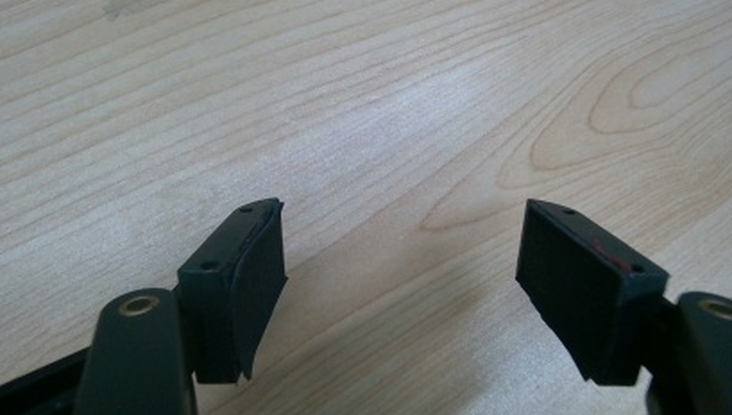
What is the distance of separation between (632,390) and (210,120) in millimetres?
152

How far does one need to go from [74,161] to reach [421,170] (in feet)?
0.36

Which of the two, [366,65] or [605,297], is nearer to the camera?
[605,297]

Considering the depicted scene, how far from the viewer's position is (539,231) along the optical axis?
0.09 meters

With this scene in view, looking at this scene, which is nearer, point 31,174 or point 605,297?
point 605,297

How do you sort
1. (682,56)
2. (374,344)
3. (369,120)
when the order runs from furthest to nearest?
(682,56), (369,120), (374,344)

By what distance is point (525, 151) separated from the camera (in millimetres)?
135

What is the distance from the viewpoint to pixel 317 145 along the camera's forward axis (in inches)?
5.06

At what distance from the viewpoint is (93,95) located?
12.6 centimetres

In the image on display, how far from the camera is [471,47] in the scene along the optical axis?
0.483ft

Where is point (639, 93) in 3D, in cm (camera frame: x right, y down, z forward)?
(10.5, -4.4, 14.9)

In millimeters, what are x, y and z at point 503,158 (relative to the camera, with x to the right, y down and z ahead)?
(47, -17, 134)

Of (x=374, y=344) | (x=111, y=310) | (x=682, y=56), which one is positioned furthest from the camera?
(x=682, y=56)

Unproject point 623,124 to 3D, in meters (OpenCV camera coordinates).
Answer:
(0.096, -0.031, 0.143)

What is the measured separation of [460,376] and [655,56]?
0.487ft

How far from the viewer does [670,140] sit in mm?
143

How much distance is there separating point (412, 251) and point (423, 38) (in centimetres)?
8.2

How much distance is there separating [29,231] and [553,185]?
164 millimetres

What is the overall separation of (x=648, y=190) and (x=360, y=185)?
0.10 meters

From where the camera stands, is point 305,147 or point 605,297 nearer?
point 605,297

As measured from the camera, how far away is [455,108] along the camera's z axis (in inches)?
5.44

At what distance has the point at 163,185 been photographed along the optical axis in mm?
119

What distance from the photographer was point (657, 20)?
161 mm
